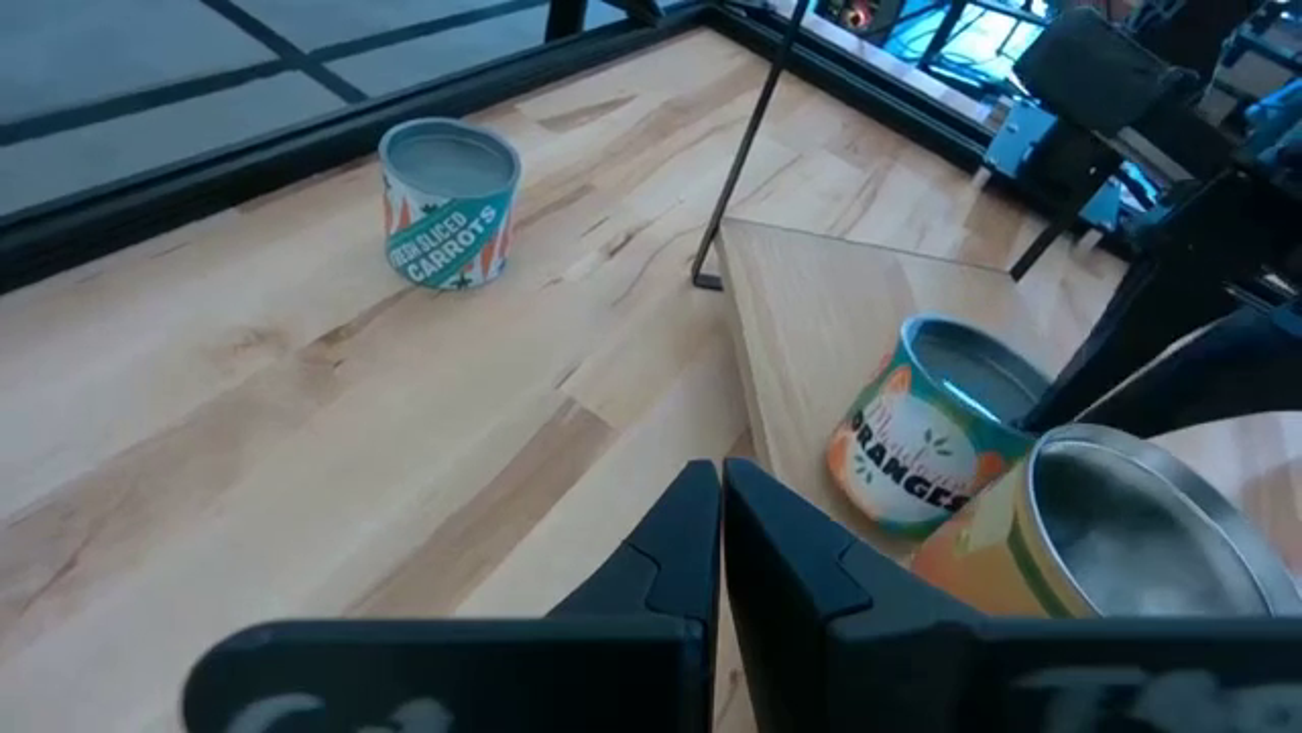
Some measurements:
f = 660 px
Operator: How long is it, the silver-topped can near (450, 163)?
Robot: approx. 8.4 cm
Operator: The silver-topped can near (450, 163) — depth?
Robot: approx. 31.9 cm
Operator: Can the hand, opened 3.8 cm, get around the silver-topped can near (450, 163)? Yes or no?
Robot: no
